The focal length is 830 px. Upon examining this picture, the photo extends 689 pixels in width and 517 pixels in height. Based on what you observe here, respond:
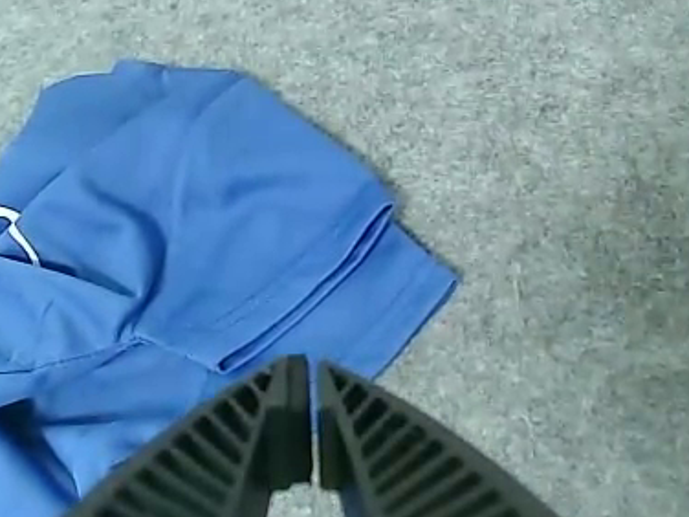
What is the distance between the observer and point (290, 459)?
0.401 feet

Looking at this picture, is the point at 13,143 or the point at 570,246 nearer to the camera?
the point at 570,246

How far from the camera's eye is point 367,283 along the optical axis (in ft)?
1.123

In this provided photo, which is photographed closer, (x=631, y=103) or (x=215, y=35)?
(x=631, y=103)

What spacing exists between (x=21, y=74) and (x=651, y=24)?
308 mm

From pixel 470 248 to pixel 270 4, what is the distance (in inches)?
6.37

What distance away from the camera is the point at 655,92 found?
0.345 m

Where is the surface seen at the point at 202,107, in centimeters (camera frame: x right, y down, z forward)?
(-6.4, -6.8, 37.1)

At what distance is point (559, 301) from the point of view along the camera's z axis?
1.073 ft

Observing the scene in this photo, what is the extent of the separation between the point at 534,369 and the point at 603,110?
0.114 m

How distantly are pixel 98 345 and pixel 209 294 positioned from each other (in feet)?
0.163

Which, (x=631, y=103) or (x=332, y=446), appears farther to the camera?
(x=631, y=103)

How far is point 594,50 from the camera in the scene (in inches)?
14.05

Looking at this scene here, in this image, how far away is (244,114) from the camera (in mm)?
368

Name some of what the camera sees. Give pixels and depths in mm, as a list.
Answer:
- crumpled blue shirt [143,253]: 354 mm

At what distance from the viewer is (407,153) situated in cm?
36.3

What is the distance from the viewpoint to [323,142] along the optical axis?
1.178ft

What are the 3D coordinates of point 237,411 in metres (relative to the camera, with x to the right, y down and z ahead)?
(-0.015, 0.022, 0.119)
